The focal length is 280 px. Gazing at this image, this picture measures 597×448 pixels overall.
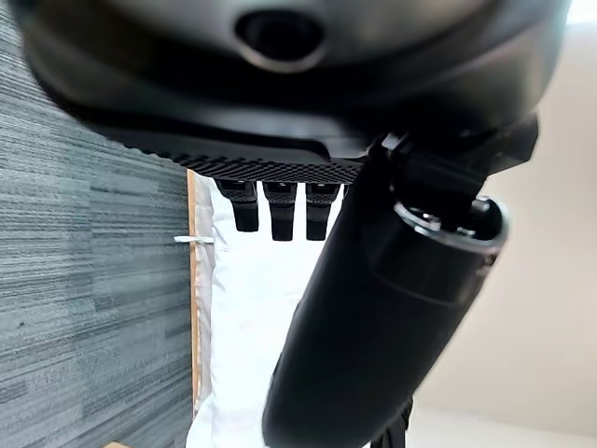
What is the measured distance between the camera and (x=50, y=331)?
0.660 m

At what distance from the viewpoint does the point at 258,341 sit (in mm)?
555

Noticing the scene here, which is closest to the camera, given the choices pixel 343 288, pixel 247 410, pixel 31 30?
pixel 31 30

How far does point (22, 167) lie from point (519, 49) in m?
0.875

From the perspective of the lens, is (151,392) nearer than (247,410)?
No

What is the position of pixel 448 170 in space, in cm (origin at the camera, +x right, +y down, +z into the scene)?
(2.8, -1.3, 5.8)

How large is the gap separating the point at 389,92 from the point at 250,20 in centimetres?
2.4

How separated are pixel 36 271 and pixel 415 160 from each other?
87.0 cm

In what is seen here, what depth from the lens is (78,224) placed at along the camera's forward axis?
70.7 centimetres

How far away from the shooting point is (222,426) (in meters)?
0.586

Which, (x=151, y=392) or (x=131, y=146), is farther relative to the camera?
(x=151, y=392)

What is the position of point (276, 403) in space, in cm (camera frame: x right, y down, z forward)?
(-1.0, 4.9, 8.2)

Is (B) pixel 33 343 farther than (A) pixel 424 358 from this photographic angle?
Yes

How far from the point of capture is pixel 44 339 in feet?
2.130

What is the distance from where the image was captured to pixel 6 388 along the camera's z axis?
0.582 m

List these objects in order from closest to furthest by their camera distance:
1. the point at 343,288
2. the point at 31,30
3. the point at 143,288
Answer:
the point at 31,30, the point at 343,288, the point at 143,288

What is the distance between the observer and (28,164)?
0.614 metres

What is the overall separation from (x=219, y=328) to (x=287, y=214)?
0.472 meters

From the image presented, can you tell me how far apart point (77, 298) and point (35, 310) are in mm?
85

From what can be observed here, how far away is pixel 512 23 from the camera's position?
3.8cm

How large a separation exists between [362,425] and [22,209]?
2.760ft

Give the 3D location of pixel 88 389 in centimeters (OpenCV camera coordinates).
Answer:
(-58.6, 40.5, 73.7)

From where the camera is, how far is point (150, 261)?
0.892 metres
